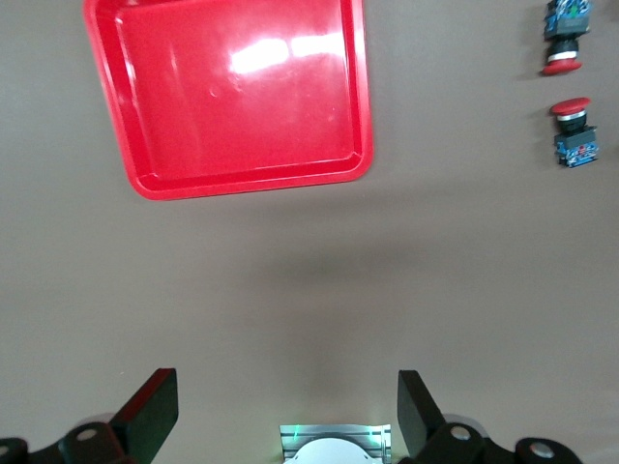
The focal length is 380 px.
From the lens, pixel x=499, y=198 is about 20 inches away.
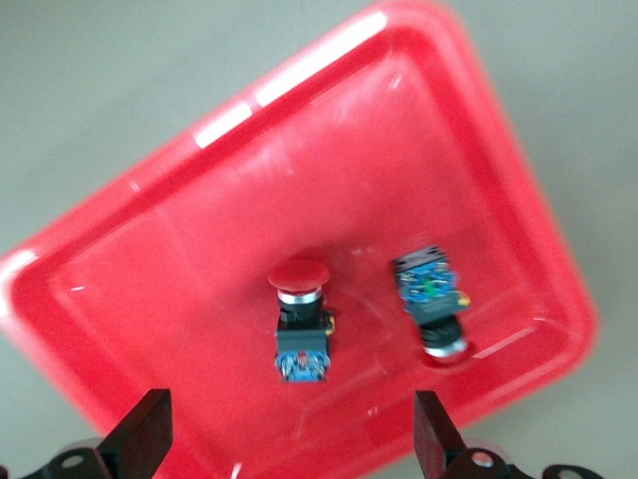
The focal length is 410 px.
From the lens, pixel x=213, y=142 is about 10 inches away.
